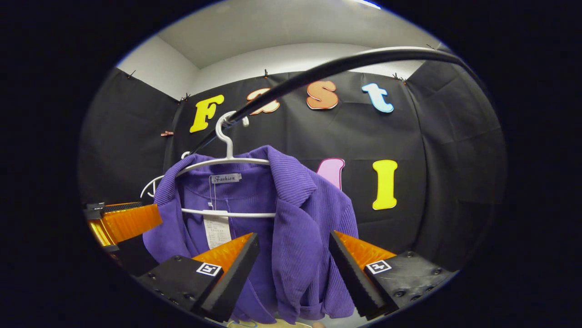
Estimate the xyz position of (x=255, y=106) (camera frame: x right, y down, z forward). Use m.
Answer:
(-0.047, -0.089, 0.171)

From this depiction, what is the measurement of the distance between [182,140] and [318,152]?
3.044 ft

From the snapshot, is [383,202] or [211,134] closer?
[211,134]

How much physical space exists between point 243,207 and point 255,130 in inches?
24.30

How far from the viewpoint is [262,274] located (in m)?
0.196

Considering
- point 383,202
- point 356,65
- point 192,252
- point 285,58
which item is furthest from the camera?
point 285,58

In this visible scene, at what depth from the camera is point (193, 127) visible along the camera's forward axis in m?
0.814

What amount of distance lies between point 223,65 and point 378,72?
1.846 meters

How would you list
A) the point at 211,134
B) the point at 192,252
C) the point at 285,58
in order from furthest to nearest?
the point at 285,58 → the point at 211,134 → the point at 192,252

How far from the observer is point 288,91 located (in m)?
0.140

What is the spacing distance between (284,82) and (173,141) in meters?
1.126

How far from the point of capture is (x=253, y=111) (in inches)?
7.14

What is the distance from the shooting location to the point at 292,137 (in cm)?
71.1

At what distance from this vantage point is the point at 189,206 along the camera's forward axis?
0.209 metres

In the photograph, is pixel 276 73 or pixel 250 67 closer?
pixel 276 73

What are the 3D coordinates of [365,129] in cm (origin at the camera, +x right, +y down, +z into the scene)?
(38.3, -22.7, 67.0)

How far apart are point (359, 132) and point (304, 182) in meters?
0.625

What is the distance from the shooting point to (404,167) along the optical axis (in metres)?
0.598

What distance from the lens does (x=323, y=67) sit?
0.343 feet

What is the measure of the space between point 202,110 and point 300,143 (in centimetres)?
77.4

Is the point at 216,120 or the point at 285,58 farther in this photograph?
the point at 285,58

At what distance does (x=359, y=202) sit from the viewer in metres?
0.606

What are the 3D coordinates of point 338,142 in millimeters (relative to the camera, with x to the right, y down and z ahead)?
(226, -139, 675)
